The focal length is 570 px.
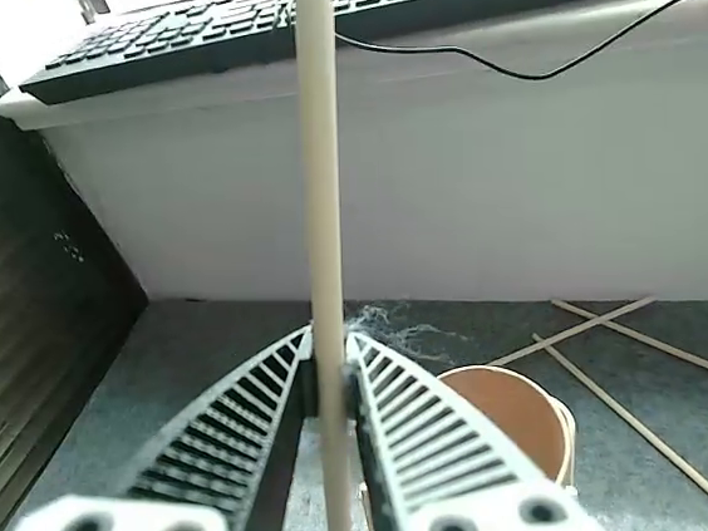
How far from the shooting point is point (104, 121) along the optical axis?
1.636ft

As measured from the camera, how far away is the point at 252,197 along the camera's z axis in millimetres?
525

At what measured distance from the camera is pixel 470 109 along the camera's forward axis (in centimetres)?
41.4

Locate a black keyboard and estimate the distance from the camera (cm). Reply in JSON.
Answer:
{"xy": [394, 6], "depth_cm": 34.7}

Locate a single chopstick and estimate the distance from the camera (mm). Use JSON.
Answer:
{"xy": [315, 178], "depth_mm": 113}

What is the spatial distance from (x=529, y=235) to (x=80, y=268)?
1.464 ft

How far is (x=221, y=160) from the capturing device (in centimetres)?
50.1

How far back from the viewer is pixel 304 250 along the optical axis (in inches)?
22.04

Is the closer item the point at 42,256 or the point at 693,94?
the point at 693,94

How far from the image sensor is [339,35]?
36.0cm

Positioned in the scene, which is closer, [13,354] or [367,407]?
[367,407]

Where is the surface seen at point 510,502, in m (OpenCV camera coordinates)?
(0.021, 0.032, 0.078)

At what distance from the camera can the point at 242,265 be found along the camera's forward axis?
596 millimetres

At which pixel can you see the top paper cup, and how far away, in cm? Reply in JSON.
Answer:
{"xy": [506, 418], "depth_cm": 28.6}

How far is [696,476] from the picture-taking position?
381mm

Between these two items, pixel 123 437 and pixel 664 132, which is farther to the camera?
pixel 123 437

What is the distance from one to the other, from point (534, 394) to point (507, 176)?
23.0 cm

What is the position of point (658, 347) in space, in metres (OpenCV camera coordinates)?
(0.246, 0.066, 0.461)

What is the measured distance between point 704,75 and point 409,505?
38.4cm

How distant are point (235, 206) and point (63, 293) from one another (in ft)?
0.663
